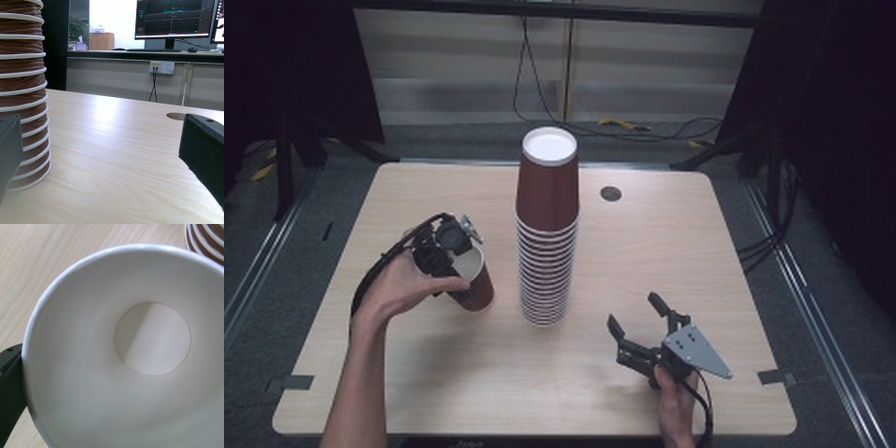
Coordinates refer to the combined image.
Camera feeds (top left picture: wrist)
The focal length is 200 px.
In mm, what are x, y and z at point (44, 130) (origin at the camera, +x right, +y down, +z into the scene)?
(-69, 19, 201)

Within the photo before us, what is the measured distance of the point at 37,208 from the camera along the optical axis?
6.71 inches

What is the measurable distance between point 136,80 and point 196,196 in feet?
4.920

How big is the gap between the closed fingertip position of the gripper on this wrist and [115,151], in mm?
173

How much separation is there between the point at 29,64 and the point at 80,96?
0.398 m

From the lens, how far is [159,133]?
344mm

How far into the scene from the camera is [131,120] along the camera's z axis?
403 millimetres

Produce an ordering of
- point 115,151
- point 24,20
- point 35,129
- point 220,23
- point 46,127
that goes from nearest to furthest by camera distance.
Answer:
point 24,20 < point 35,129 < point 46,127 < point 115,151 < point 220,23

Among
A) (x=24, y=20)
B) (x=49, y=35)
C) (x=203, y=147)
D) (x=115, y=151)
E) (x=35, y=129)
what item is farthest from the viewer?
(x=49, y=35)

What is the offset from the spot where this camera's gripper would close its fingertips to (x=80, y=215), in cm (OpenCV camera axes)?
(-2.0, 8.1, 5.7)

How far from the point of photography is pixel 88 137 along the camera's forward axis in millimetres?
316

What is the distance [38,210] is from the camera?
16.9 centimetres

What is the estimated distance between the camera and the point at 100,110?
45.0 cm

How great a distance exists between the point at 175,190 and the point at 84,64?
66.65 inches

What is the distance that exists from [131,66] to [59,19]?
65.5 cm

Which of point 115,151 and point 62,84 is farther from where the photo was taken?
point 62,84

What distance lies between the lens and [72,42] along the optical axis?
203.2cm

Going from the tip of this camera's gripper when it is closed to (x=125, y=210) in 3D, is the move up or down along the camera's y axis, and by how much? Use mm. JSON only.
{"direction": "down", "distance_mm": 79}

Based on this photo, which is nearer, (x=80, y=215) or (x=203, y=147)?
(x=203, y=147)

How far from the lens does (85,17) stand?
4.936 meters

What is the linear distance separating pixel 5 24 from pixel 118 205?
0.179 metres

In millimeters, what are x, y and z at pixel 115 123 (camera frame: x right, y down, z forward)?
(4, 22, 380)

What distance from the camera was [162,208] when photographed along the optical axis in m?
0.186

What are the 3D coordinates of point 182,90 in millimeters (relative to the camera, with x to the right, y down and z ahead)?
(503, -153, 1560)

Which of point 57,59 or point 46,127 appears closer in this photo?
point 46,127

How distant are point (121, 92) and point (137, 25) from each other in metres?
0.661

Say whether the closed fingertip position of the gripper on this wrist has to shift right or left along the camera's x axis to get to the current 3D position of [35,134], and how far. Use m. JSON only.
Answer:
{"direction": "left", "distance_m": 0.066}
